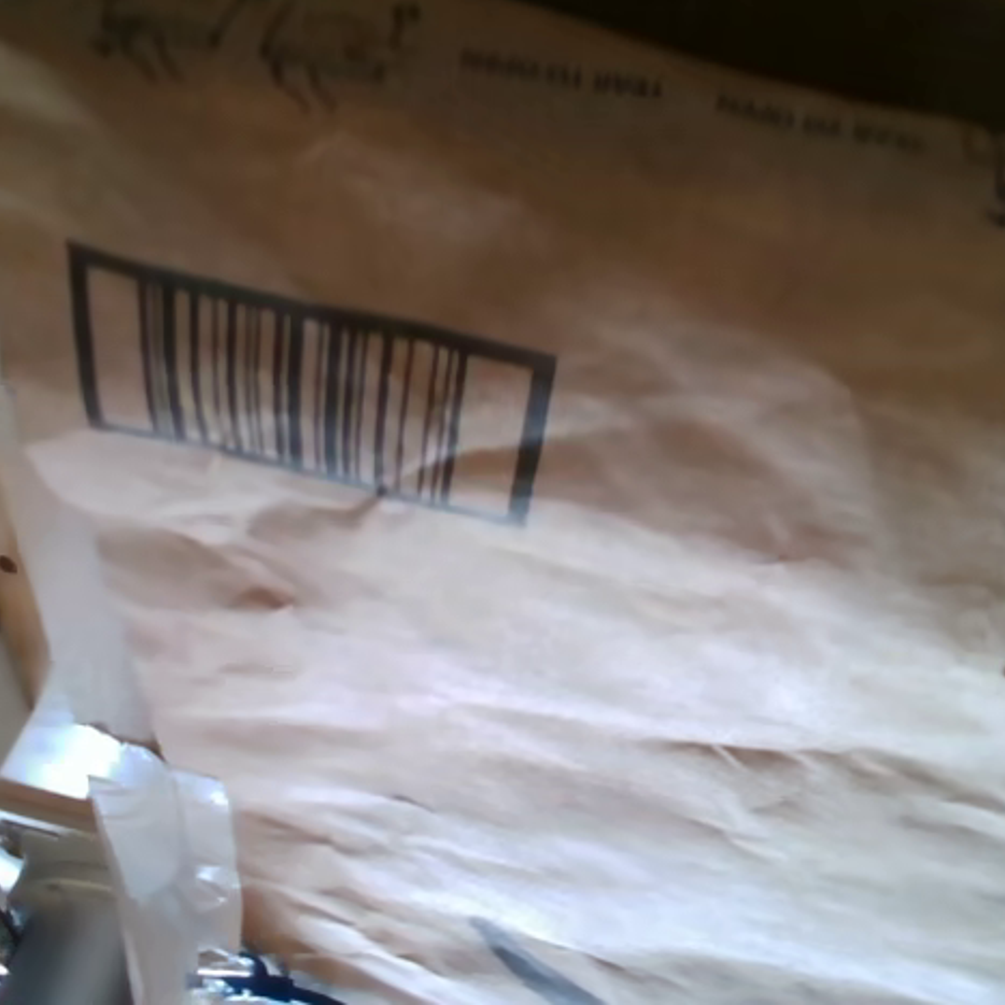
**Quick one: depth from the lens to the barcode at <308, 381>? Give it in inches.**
Depth: 7.9 inches.

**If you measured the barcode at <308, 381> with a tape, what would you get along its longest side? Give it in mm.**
It comes to about 77 millimeters.

